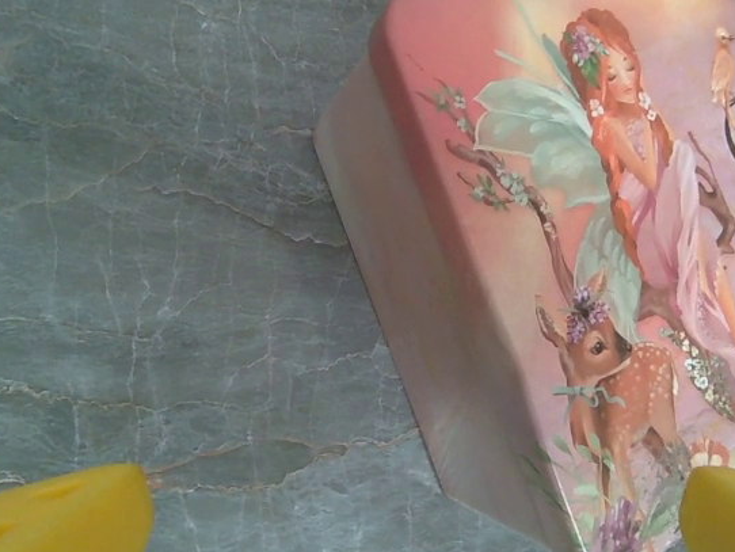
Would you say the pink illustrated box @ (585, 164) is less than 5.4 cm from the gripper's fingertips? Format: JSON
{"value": false}
